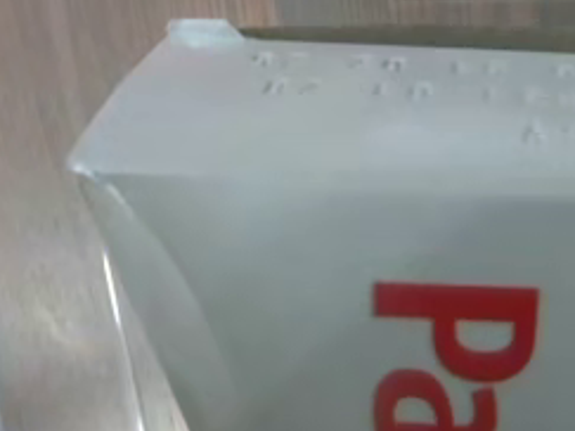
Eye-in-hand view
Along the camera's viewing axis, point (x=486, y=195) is 4.9cm out.
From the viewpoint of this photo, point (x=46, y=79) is 23.3cm away.
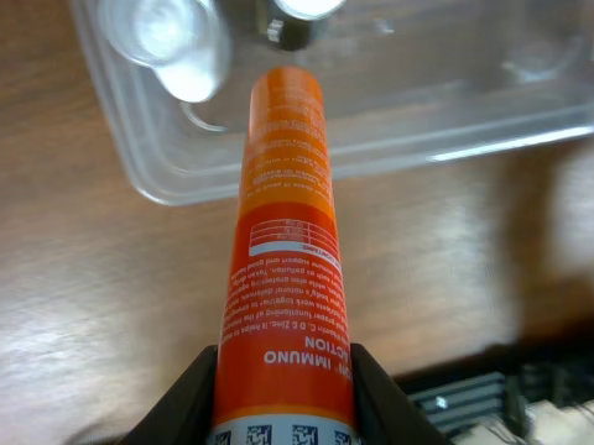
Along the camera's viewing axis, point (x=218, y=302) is 33.9cm out.
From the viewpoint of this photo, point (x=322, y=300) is 8.5cm away.
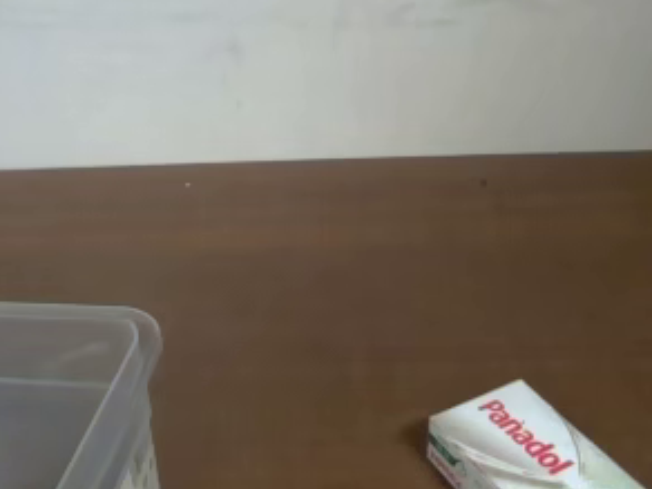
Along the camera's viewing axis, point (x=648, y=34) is 56.7cm out.
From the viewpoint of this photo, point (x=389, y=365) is 38.6cm away.
